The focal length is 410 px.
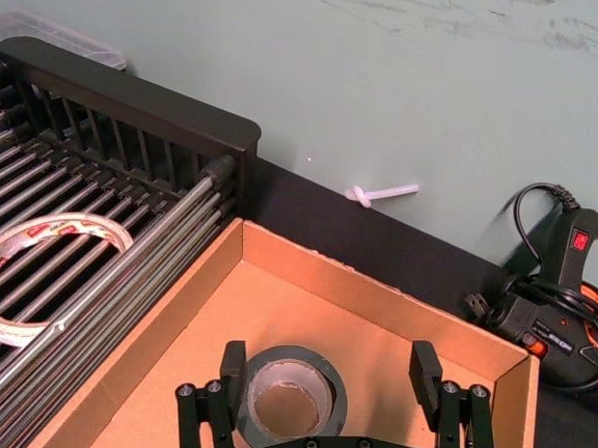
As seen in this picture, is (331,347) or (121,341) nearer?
(121,341)

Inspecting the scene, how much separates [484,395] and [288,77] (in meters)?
0.268

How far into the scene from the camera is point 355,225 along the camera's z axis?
0.341 meters

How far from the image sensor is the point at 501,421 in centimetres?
21.8

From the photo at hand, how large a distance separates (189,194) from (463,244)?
22.9 centimetres

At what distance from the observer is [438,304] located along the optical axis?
29.1 centimetres

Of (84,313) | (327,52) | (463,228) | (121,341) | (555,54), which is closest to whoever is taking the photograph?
(84,313)

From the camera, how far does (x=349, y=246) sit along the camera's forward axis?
1.063 ft

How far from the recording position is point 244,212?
0.288m

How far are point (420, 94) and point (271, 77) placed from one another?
0.124 meters

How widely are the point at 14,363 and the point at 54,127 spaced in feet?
0.779

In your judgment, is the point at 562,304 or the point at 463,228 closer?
the point at 562,304

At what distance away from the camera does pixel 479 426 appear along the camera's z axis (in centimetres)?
13.9

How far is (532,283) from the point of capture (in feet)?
0.822

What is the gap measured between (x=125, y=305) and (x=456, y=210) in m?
0.248

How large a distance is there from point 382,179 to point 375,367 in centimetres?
15.6

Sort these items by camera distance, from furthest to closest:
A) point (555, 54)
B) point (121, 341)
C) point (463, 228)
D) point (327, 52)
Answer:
point (463, 228) → point (327, 52) → point (555, 54) → point (121, 341)

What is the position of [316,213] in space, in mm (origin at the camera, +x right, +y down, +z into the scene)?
(15, -9, 346)

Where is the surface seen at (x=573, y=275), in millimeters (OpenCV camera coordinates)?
(169, 32, 243)

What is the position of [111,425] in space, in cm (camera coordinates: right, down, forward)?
(-9.9, 10.7, 21.6)

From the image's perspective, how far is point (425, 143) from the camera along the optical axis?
30.2 cm

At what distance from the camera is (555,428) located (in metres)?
0.236
